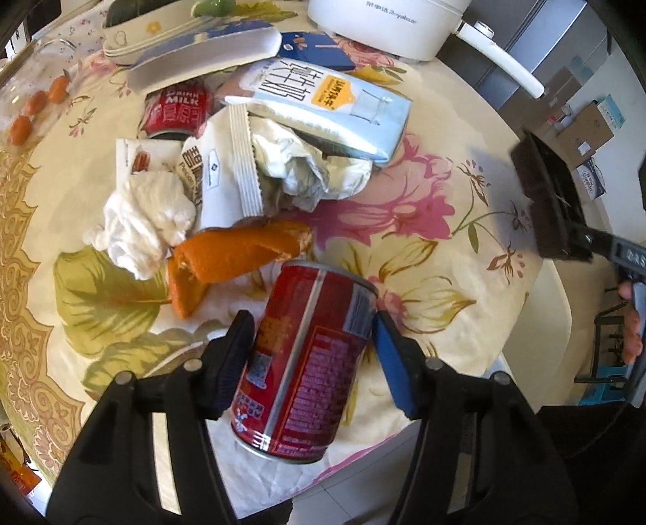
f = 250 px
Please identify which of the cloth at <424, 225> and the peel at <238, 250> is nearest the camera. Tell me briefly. The peel, I think.
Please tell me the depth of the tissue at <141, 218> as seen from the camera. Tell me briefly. Around 93 mm.
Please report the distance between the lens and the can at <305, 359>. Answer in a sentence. Its depth is about 85 mm.
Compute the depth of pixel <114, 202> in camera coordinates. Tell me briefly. Somewhere near 88 mm.
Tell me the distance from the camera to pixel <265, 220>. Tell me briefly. About 121 mm from the camera.
